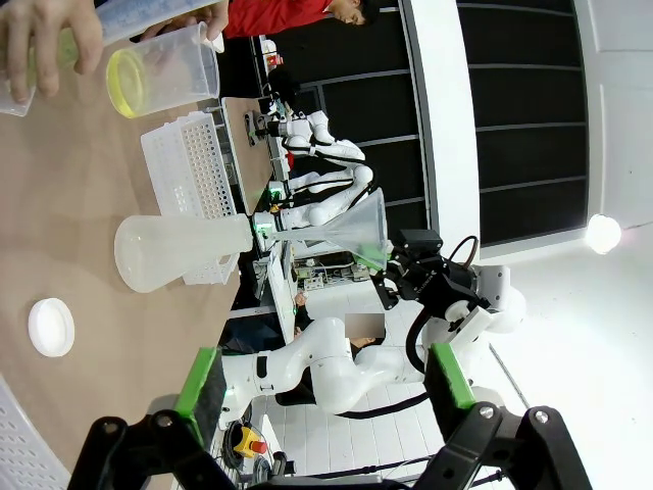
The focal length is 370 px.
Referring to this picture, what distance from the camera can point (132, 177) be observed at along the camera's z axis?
470mm

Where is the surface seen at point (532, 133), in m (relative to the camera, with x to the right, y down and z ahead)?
(2.715, -1.561, 4.146)

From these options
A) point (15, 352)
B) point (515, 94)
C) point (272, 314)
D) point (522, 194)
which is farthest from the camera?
point (522, 194)

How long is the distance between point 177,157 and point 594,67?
17.323ft

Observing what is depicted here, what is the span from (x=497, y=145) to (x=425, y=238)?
451.4 centimetres

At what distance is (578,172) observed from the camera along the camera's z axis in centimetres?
432.2

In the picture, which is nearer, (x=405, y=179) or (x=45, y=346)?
(x=45, y=346)

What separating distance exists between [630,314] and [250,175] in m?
4.089

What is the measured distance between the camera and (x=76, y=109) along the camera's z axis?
33.5cm

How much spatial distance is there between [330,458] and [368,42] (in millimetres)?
4445

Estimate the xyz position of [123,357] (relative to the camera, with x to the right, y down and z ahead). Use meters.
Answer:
(-0.238, 0.125, 0.379)

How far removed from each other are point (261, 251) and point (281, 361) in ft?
3.823

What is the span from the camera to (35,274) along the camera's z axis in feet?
0.835

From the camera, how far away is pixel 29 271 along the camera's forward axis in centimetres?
24.7

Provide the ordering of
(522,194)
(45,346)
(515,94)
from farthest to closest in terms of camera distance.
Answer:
(522,194), (515,94), (45,346)

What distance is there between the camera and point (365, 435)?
2.791 m

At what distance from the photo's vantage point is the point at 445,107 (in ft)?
13.469

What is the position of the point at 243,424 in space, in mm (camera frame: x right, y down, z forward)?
(-248, 518, 1011)

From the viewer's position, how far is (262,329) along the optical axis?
8.315 feet

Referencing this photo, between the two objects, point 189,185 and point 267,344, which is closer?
point 189,185

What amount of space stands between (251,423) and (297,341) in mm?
386

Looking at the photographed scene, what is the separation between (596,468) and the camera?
1.806 metres

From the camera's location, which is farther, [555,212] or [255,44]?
[555,212]
